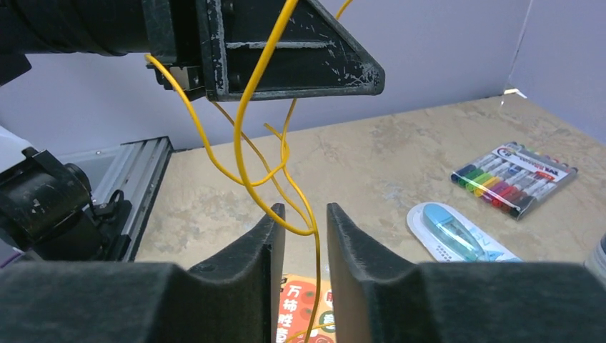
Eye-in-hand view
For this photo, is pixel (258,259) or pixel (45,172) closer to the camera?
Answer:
Pixel (258,259).
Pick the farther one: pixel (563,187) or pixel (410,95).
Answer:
Pixel (410,95).
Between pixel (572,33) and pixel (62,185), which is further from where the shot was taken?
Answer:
Pixel (572,33).
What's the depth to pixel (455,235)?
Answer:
~13.9 inches.
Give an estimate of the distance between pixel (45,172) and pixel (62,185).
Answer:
~0.8 inches.
